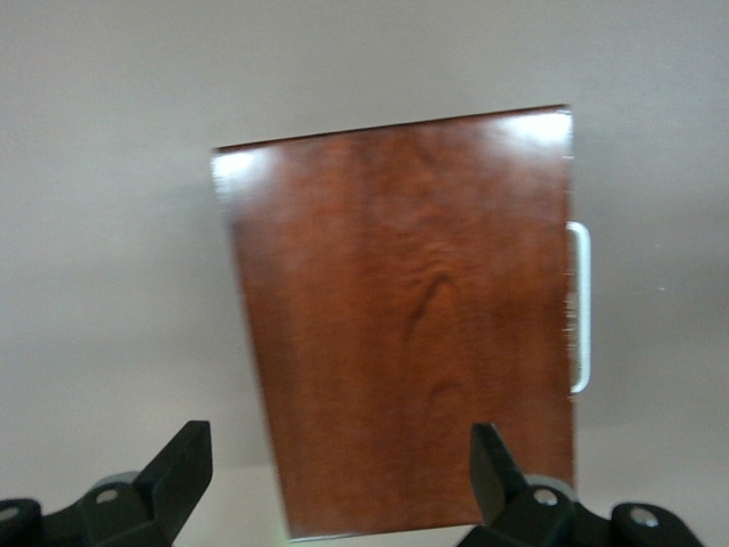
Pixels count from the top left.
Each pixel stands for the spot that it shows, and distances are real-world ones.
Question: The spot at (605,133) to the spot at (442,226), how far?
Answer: Approximately 322 millimetres.

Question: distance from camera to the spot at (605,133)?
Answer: Approximately 520 millimetres.

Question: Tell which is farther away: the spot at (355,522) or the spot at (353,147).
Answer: The spot at (355,522).

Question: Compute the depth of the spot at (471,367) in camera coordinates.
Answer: Approximately 356 millimetres.

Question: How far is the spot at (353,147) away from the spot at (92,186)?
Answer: Approximately 392 millimetres.

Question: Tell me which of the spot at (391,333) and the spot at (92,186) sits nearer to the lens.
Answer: The spot at (391,333).

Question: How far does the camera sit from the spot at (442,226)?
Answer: Approximately 332 millimetres.

